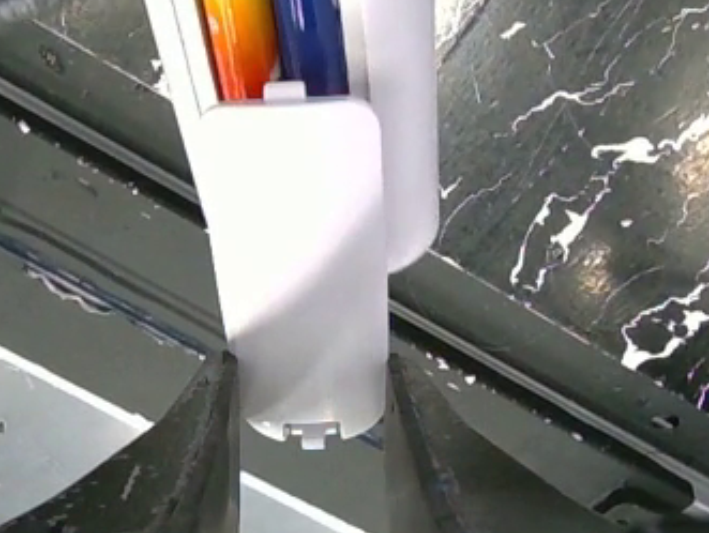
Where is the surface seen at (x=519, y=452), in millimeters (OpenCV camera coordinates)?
(76, 86, 390)

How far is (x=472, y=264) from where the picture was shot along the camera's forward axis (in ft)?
1.106

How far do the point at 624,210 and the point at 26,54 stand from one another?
23.3cm

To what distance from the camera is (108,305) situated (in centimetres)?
37.1

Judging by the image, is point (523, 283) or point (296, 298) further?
point (523, 283)

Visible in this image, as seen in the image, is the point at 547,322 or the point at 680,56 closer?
the point at 680,56

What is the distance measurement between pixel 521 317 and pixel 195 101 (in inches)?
9.77

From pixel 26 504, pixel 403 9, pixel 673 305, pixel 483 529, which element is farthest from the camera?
pixel 26 504

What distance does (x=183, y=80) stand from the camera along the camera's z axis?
0.416 ft

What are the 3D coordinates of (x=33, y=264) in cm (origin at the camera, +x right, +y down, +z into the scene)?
(-14.2, -0.1, 36.6)

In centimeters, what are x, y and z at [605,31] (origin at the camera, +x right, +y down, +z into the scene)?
(8.2, -7.7, 27.7)

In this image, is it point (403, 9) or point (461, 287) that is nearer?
point (403, 9)

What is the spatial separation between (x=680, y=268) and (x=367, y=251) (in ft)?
0.750

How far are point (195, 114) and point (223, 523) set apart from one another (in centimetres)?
6.1

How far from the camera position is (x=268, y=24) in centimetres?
12.2

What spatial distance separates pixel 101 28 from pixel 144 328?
13.6cm

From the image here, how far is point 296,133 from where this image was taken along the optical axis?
12.1 cm

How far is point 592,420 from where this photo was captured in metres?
0.383

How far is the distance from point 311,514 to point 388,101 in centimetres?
34.3

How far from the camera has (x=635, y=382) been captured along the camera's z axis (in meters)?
0.362

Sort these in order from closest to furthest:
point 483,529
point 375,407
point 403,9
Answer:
point 483,529 < point 403,9 < point 375,407

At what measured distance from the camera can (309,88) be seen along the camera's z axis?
0.126 m

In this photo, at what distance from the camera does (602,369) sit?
361mm
